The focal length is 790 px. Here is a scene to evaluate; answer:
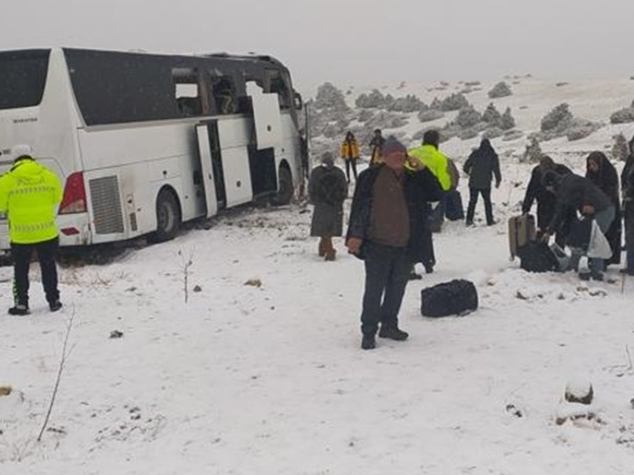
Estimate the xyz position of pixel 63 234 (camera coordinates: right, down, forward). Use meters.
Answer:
(-3.83, -0.05, 12.14)

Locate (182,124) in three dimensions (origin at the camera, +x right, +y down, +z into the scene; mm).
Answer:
(-2532, -2141, 15026)

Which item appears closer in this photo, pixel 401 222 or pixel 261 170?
pixel 401 222

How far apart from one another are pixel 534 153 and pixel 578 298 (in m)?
17.9

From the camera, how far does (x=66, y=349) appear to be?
7.63 metres

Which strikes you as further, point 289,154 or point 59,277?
point 289,154

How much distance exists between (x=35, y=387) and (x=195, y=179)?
30.3 ft

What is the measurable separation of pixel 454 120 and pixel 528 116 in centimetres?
388

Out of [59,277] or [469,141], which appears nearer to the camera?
[59,277]

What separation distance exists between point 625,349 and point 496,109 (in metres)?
35.8

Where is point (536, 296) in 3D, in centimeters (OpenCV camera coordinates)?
(258, 70, 913)

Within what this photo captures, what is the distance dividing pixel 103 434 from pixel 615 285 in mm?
6717

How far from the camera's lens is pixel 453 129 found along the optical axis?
121 feet

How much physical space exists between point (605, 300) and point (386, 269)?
3.31 meters

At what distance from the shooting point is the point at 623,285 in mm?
9544

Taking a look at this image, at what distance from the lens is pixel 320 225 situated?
474 inches

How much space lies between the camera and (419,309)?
8.99 metres

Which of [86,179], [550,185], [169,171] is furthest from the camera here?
[169,171]

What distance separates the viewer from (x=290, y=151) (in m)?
19.9

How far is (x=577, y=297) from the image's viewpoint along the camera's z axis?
9130 millimetres

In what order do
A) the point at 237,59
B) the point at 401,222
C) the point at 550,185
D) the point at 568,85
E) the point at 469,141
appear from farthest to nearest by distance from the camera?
the point at 568,85
the point at 469,141
the point at 237,59
the point at 550,185
the point at 401,222

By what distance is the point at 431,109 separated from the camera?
43.1 m

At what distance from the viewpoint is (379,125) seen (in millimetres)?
41504
